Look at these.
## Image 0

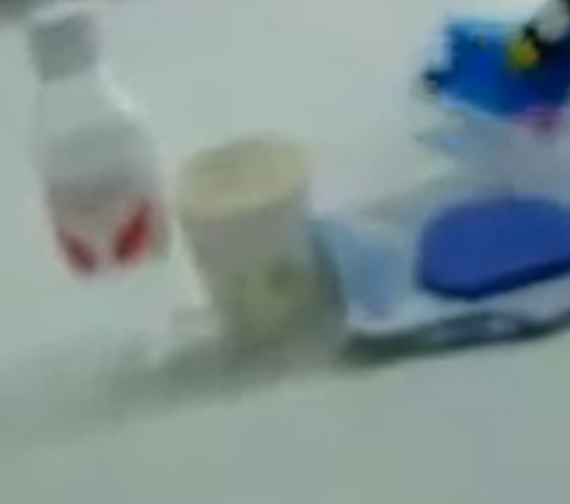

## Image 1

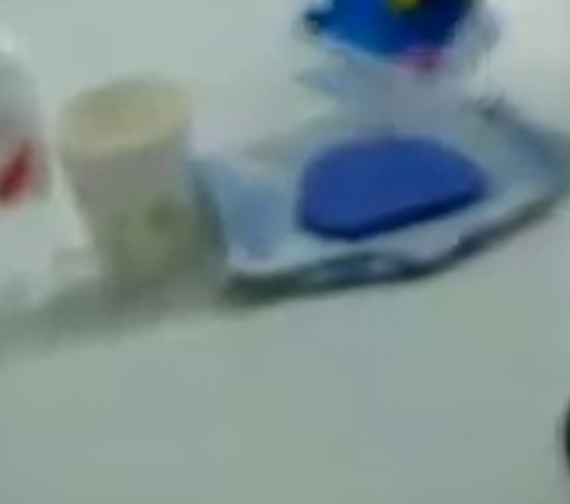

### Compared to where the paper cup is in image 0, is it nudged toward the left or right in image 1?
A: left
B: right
A

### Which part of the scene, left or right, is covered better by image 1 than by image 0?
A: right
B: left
A

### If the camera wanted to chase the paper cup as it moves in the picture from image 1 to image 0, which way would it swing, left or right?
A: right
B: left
A

